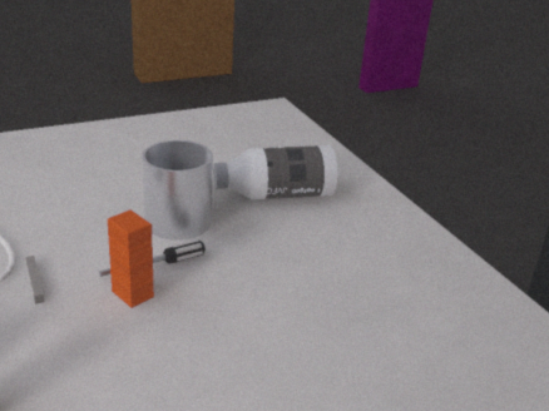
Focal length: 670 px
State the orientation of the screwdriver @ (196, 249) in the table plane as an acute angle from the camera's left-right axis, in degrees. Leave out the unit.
30
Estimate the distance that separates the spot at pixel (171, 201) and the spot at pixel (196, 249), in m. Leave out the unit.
0.06
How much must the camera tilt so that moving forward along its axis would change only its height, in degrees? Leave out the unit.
59
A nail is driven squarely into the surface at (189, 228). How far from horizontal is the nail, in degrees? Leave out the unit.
0
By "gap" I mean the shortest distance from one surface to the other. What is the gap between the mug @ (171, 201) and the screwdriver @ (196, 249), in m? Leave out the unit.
0.02
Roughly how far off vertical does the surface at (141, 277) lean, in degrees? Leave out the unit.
0
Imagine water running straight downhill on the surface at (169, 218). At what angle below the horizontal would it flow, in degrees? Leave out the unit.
90
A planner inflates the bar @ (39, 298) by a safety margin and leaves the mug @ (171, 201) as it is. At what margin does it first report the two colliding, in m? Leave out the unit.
0.12
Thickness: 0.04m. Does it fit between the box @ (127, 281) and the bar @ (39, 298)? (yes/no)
yes
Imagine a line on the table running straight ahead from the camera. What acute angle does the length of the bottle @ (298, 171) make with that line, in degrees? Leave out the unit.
75
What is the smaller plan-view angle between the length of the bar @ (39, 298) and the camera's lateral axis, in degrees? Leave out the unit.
65
